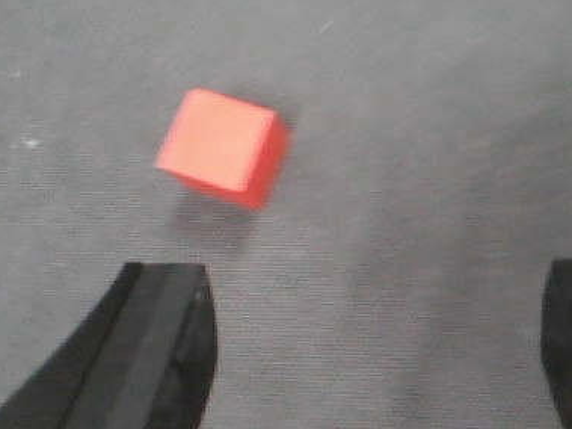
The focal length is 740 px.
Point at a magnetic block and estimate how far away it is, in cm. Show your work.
Position in the image: (227, 144)
Edges: (172, 125), (278, 168)
Size in pixels = √((278 - 172)² + (168 - 125)²) = 114 px
Actual size ≈ 4.9 cm
Depth = focal length × actual size / size in pixels = 740 × 4.9 / 114 = 31.8 cm
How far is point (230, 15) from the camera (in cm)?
35.9
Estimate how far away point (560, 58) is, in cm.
33.9
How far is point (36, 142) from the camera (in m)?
0.341
